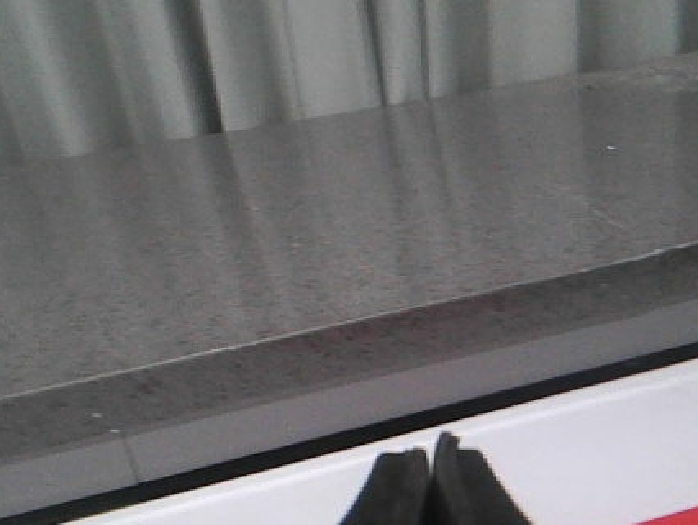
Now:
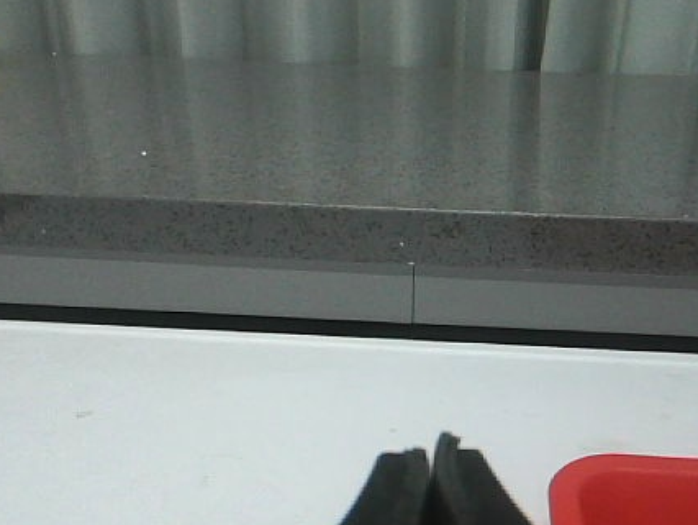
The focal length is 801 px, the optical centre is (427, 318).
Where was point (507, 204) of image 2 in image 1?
[202, 341]
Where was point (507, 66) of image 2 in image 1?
[189, 132]
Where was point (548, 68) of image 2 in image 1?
[231, 126]
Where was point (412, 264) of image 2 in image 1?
[116, 431]
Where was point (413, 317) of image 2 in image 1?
[140, 476]
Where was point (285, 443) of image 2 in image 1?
out of view
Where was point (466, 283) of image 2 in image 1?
[182, 429]
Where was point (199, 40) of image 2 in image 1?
out of view
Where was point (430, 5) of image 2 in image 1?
[87, 85]
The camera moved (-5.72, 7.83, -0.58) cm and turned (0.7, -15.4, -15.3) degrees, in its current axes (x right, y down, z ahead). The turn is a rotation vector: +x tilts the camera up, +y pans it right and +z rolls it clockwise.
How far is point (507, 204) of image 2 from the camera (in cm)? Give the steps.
In image 1: (202, 341)
Lens distortion: small
Corrected for the turn = (202, 341) rotated by (-0.7, 15.4, 15.3) degrees = (421, 320)
Shift in y = 320 - 204 = 116 px
Pixels from centre = 320 - 318 = 2 px
Depth = (focal length × move down - pixels from centre × move ahead) / shift = (801 × 7.83 - 2 × (-0.58)) / 116 = (6271.83 - (-1.16)) / 116 = 6272.99 / 116 = 54.1 cm
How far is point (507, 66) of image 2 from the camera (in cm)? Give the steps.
In image 1: (189, 132)
Lens distortion: small
Corrected for the turn = (189, 132) rotated by (-0.7, 15.4, 15.3) degrees = (462, 122)
Shift in y = 122 - 66 = 56 px
Pixels from centre = 122 - 318 = -196 px
Depth = (focal length × move down - pixels from centre × move ahead) / shift = (801 × 7.83 - (-196) × (-0.58)) / 56 = (6271.83 - 113.68) / 56 = 6158.15 / 56 = 110.0 cm
